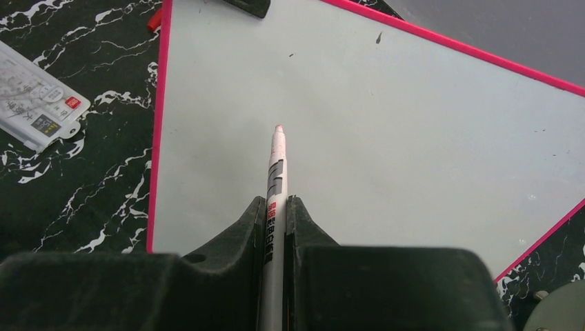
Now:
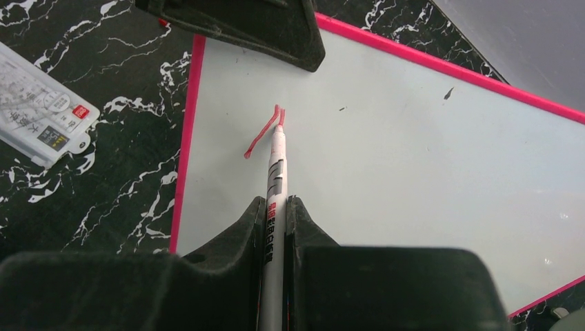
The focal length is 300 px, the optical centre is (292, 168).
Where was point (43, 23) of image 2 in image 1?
[43, 28]
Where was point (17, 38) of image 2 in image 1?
[19, 41]
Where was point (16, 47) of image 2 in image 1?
[17, 47]
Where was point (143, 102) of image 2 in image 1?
[131, 95]
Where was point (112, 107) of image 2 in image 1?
[102, 99]
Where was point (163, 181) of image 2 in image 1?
[148, 166]
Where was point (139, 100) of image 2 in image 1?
[127, 94]
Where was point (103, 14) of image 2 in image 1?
[97, 21]
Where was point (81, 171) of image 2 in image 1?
[70, 155]
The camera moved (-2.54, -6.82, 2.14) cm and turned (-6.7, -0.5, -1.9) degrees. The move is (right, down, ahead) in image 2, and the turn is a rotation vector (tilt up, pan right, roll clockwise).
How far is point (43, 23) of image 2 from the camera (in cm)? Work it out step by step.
In image 1: (43, 28)
Lens distortion: small
With the camera's turn undone = (43, 28) rotated by (6.7, 0.5, 1.9) degrees = (37, -25)
Parallax in y = -25 − 23 = -48 px
Pixels from centre = -25 − 168 = -193 px
Depth = (focal length × move down − pixels from centre × move ahead) ÷ parallax = (300 × (-6.82) − (-193) × 2.14) ÷ (-48) = (-2046 − (-413.02)) ÷ (-48) = -1632.98 ÷ (-48) = 34.0 cm
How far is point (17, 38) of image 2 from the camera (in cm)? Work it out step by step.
In image 1: (19, 41)
Lens distortion: small
With the camera's turn undone = (19, 41) rotated by (6.7, 0.5, 1.9) degrees = (12, -11)
Parallax in y = -11 − 38 = -49 px
Pixels from centre = -11 − 168 = -179 px
Depth = (focal length × move down − pixels from centre × move ahead) ÷ parallax = (300 × (-6.82) − (-179) × 2.14) ÷ (-49) = (-2046 − (-383.06)) ÷ (-49) = -1662.94 ÷ (-49) = 33.9 cm
